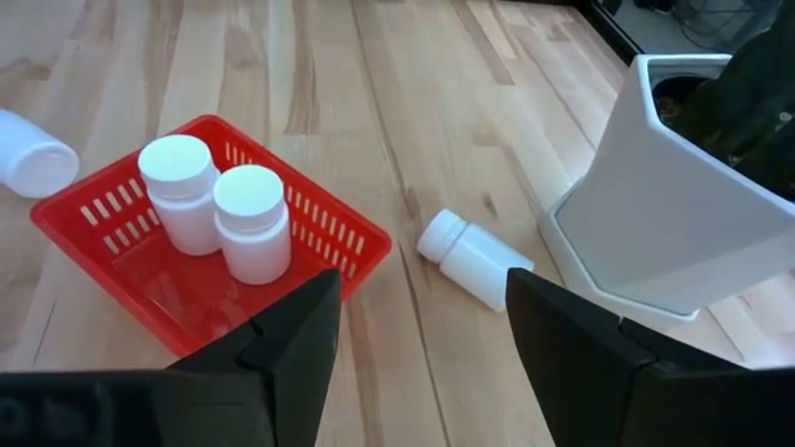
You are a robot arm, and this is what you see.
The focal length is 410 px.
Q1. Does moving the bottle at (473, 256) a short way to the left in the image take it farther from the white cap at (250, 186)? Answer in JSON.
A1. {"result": "no"}

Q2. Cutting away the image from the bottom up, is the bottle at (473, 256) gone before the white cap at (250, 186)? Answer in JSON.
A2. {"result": "yes"}

